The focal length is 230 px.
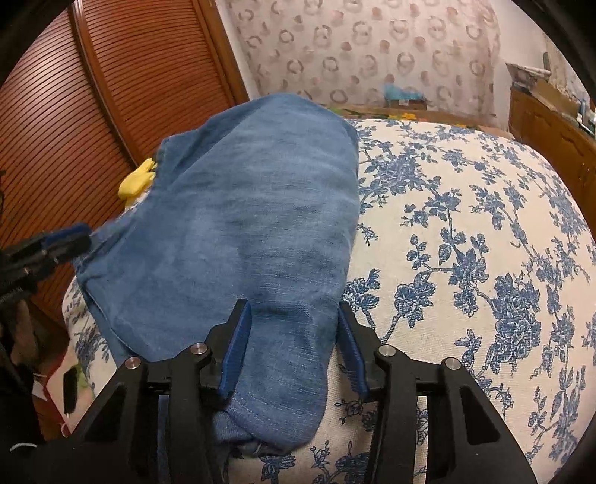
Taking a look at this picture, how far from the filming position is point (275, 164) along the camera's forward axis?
147 millimetres

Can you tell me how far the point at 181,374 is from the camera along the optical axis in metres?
0.061

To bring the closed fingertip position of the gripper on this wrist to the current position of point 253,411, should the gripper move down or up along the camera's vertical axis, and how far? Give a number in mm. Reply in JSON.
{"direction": "down", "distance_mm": 31}

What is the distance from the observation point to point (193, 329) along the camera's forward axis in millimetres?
113

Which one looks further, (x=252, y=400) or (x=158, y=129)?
(x=158, y=129)

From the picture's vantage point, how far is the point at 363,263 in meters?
0.150

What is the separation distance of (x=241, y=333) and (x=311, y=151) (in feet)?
0.413

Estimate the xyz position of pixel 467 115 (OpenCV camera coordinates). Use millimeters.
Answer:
(1490, -1109, 1269)

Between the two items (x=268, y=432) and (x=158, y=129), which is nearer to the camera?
(x=268, y=432)

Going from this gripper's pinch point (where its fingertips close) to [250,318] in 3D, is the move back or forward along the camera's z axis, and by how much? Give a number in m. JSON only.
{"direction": "back", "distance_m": 0.020}

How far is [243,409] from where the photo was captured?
76 millimetres

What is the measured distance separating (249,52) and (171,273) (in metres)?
2.367

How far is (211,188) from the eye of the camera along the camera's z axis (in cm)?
16.1

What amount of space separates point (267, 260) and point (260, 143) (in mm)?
91

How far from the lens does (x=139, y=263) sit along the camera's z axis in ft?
0.518

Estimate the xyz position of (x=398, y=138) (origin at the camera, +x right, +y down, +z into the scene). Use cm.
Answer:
(14.3, -14.4, 25.7)

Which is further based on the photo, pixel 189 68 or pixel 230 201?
pixel 189 68

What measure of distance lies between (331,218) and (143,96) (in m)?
1.021

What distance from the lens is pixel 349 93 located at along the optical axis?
1.635 metres

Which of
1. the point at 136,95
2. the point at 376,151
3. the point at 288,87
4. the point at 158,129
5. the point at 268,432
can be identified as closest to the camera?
the point at 268,432

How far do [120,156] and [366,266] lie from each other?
97.5 cm

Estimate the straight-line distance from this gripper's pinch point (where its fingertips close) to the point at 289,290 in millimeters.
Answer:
23

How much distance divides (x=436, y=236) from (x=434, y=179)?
78 millimetres

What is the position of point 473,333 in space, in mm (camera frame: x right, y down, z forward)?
(105, 50, 94)

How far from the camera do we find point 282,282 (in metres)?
0.115

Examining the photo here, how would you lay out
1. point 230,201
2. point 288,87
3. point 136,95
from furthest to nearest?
point 288,87
point 136,95
point 230,201

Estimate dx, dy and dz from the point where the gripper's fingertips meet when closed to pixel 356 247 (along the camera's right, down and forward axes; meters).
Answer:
(0.045, -0.036, 0.031)
